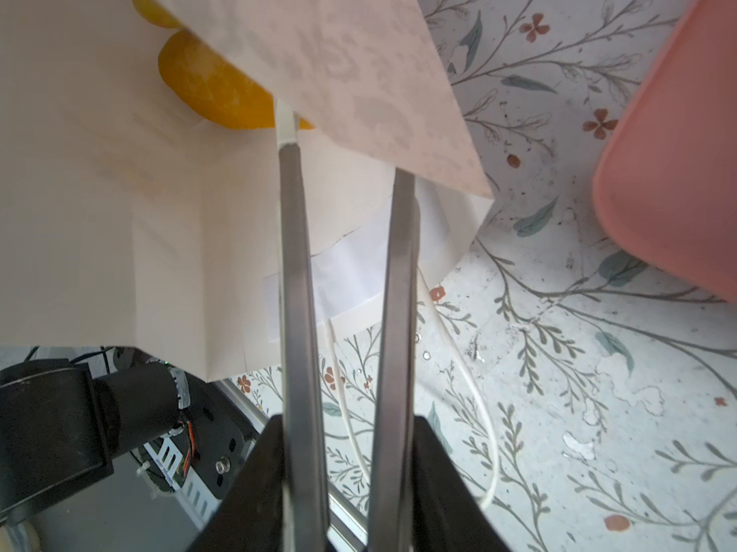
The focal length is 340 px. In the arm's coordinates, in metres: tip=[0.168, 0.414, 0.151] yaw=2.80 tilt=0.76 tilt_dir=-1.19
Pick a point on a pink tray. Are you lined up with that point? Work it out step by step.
Pink tray: pixel (716, 172)
Spot straight below the gripper: (459, 347)
Error right in the picture ≈ 0.113 m
Error up in the picture ≈ 0.083 m
Picture right, in the arm's axes = (cos(yaw), sin(yaw)) = (cos(2.80), sin(2.80)) = (-0.942, 0.335)
Picture up, in the arm's axes = (-sin(yaw), cos(yaw)) = (-0.335, -0.942)
Move = error right × picture right + error up × picture up = 0.113 × (-0.942, 0.335) + 0.083 × (-0.335, -0.942) = (-0.134, -0.040) m
Goal = tip + move = (0.168, 0.414) + (-0.134, -0.040) = (0.034, 0.374) m
Length of the move = √((-0.134)² + (-0.040)²) = 0.140 m
Lined up (within 0.02 m)? 0.140 ≥ 0.02, so no
